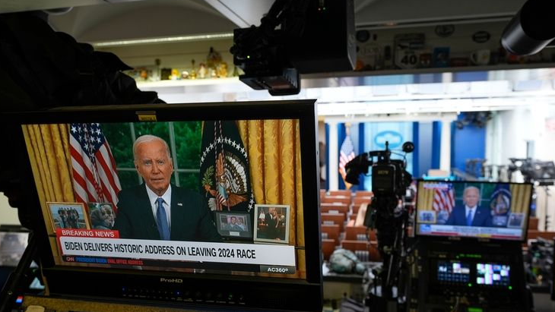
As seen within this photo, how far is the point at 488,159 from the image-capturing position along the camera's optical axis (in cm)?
1572

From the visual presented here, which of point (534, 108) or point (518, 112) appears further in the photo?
point (518, 112)

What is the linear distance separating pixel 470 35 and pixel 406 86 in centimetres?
110

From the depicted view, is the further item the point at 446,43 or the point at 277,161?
the point at 446,43

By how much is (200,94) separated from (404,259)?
325 centimetres

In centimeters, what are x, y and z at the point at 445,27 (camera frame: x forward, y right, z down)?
(407, 171, -131)

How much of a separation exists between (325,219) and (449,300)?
5.89 metres

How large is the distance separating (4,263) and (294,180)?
591 cm

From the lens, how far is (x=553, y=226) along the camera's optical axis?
29.9 feet

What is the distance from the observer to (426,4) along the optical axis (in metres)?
3.62

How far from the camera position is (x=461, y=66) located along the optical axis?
404 cm

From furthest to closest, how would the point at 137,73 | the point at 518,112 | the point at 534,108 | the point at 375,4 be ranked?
1. the point at 518,112
2. the point at 534,108
3. the point at 137,73
4. the point at 375,4

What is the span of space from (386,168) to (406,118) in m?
11.5

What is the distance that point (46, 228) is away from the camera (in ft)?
4.00

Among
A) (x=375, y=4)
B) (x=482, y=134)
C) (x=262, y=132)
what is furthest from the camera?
(x=482, y=134)

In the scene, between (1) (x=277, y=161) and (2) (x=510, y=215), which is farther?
(2) (x=510, y=215)

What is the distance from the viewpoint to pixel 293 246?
3.47 ft

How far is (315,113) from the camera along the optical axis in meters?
0.97

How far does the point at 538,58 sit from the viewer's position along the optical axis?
12.6 feet

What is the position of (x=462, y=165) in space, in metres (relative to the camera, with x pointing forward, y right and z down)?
(17.14, 7.98, 0.43)

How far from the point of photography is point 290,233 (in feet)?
3.46

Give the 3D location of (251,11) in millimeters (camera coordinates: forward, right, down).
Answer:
(2929, -192, -1056)

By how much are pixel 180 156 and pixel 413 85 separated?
172 inches
